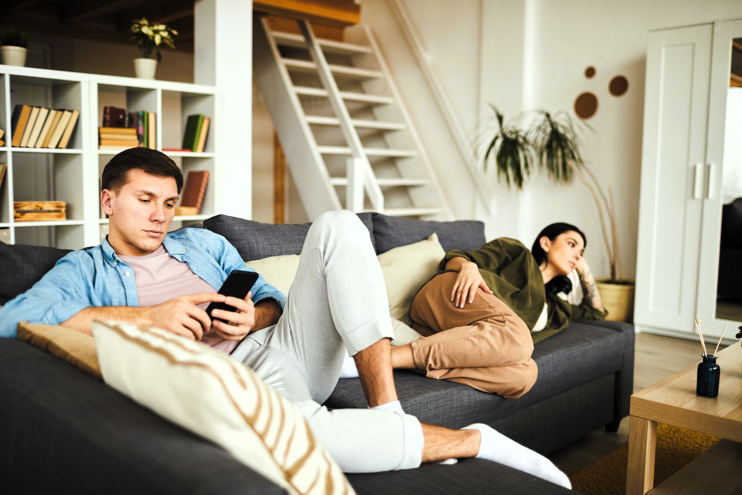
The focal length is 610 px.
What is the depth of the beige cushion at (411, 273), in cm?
226.4
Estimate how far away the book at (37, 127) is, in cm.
315.0
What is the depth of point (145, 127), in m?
3.545
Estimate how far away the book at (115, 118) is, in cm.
341.8
